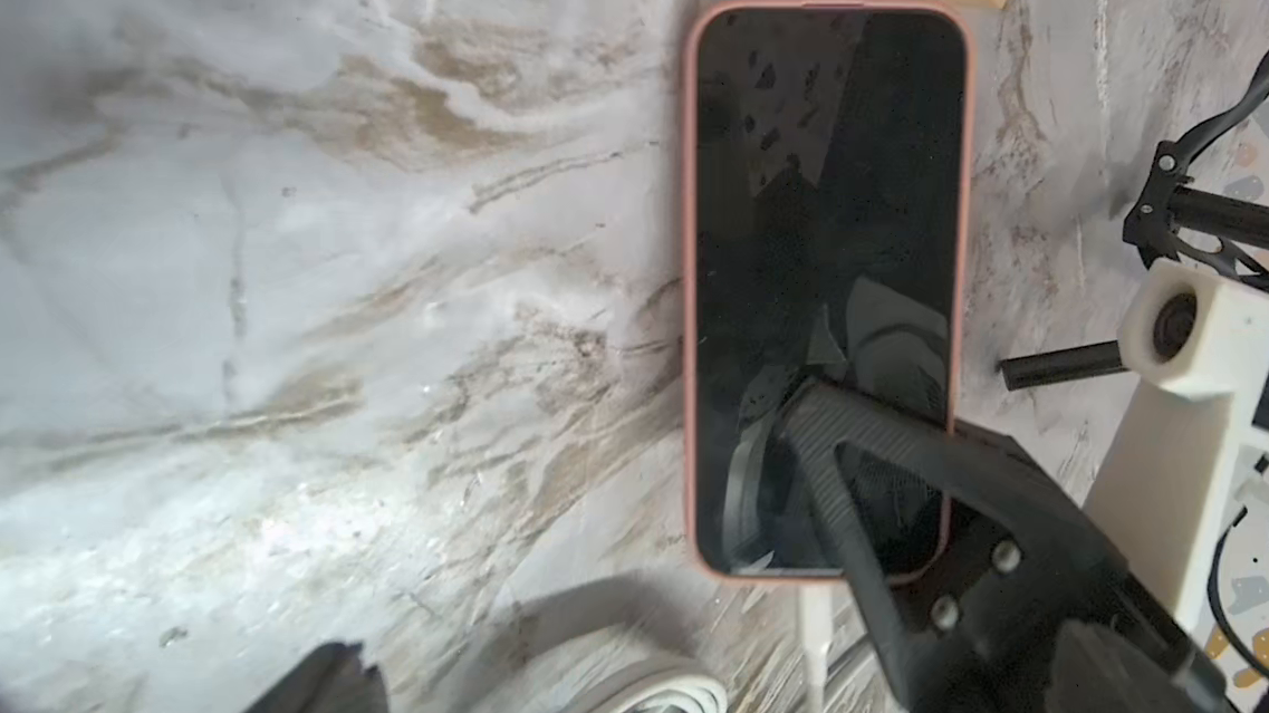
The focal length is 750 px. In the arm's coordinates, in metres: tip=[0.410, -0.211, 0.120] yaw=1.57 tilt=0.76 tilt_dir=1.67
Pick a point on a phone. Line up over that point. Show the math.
Phone: at (830, 98)
Going straight down, the gripper lands at: (390, 353)
Gap right in the picture ≈ 0.105 m
Gap up in the picture ≈ 0.042 m
Picture right, in the arm's axes = (cos(yaw), sin(yaw)) = (cos(1.57), sin(1.57)) = (0.001, 1.000)
Picture up, in the arm's axes = (-sin(yaw), cos(yaw)) = (-1.000, 0.001)
Move = gap right · picture right + gap up · picture up = 0.105 · (0.001, 1.000) + 0.042 · (-1.000, 0.001) = (-0.042, 0.105) m
Target = tip + move = (0.410, -0.211) + (-0.042, 0.105) = (0.368, -0.106) m
Distance to move = √((-0.042)² + 0.105²) = 0.113 m
Already lined up (within 0.02 m)? 0.113 ≥ 0.02, so no
